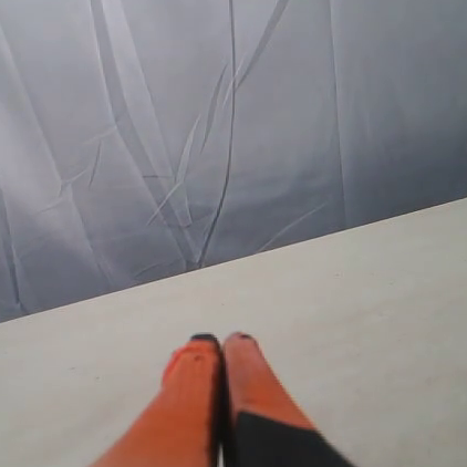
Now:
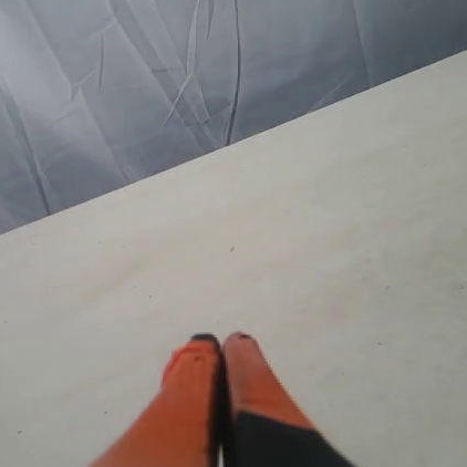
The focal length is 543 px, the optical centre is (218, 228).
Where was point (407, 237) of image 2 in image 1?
[379, 430]
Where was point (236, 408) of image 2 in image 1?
on the gripper
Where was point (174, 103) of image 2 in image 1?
[159, 206]
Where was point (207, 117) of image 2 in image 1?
[189, 222]
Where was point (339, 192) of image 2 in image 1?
[315, 355]
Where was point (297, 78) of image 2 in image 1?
[279, 197]
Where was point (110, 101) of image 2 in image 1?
[97, 199]
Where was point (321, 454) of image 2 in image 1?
on the gripper
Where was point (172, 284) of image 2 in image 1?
hidden
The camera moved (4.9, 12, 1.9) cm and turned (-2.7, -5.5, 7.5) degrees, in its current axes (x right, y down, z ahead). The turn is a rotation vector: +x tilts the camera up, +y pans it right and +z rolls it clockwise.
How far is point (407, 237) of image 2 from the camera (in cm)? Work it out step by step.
Same point in image 1: (379, 430)
Lens distortion: small
With the camera's turn undone = (379, 430) rotated by (2.7, 5.5, -7.5) degrees = (459, 382)
Parallax in y = 382 − 237 = 145 px
Pixels from centre = 382 − 228 = 154 px
Depth = (focal length × move down − pixels from centre × move ahead) ÷ parallax = (543 × 12 − 154 × 1.9) ÷ 145 = (6516 − 292.6) ÷ 145 = 6223.4 ÷ 145 = 42.9 cm
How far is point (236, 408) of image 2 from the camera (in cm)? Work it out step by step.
Same point in image 1: it moves with the camera, so can't triangulate
Estimated depth ≈ 8.9 cm
